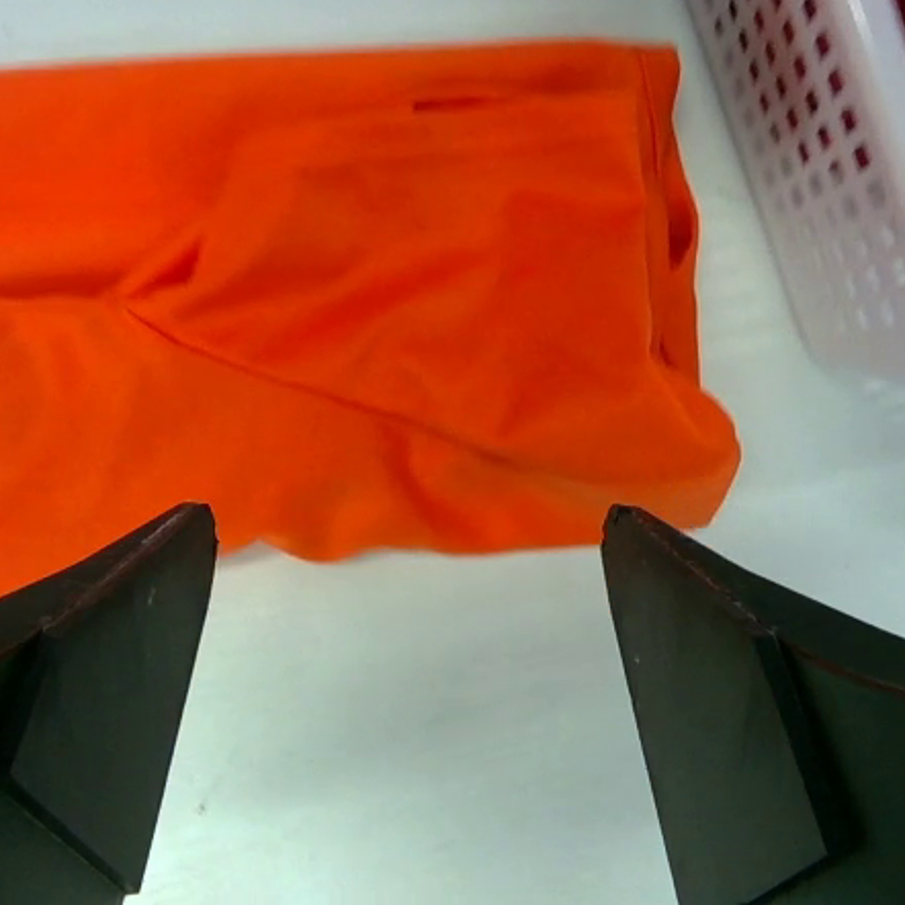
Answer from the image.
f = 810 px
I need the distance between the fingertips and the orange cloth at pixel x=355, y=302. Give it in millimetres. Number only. 90
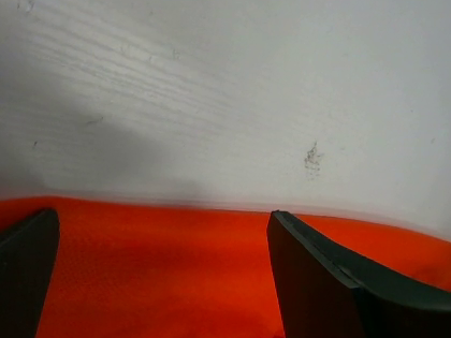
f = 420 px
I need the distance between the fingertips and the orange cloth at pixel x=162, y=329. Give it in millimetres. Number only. 74
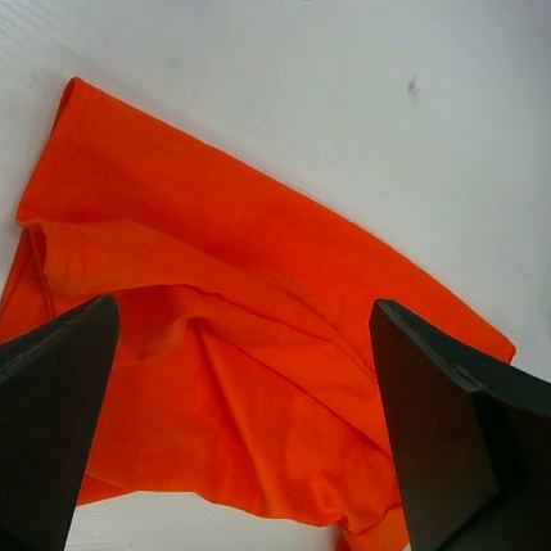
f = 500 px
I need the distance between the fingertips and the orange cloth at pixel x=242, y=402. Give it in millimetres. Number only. 228
